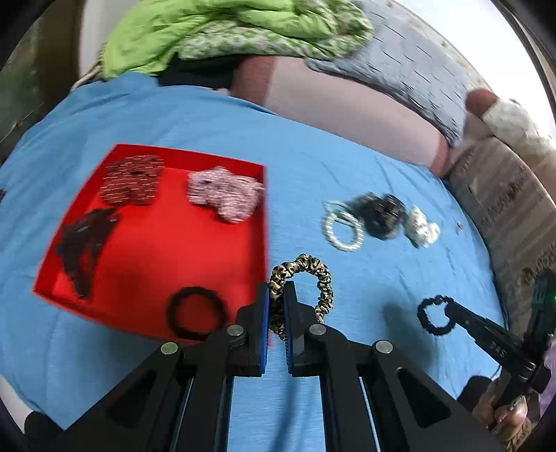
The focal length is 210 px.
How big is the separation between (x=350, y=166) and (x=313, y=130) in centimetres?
15.8

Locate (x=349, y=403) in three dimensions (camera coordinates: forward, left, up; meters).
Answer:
(0.041, -0.020, -0.046)

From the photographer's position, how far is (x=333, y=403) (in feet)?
0.139

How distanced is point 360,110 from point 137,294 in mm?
665

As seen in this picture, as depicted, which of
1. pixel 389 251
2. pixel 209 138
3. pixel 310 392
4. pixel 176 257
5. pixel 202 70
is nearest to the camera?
pixel 310 392

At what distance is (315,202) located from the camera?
0.331 metres

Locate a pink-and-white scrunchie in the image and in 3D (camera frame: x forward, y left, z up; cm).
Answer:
(224,194), at (23.7, 6.0, 4.4)

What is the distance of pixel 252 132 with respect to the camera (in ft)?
1.343

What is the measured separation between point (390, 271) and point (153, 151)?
0.393 meters

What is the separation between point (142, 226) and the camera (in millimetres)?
210

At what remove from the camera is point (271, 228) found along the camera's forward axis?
0.897 ft

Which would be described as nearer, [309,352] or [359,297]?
[309,352]

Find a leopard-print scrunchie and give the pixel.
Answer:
(306, 278)

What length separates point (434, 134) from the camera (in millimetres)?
562

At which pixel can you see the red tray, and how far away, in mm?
[155, 253], 199 mm

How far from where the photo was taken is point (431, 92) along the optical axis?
46.2 cm

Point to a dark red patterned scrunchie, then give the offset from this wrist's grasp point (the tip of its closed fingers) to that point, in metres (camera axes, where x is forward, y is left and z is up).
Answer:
(133, 178), offset (0.076, 0.168, 0.098)

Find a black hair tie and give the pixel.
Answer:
(196, 314)

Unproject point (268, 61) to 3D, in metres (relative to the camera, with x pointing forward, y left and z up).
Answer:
(0.447, 0.021, 0.470)

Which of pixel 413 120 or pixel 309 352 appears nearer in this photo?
pixel 309 352

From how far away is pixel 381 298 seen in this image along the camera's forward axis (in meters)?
0.257

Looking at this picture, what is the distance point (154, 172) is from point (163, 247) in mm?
101
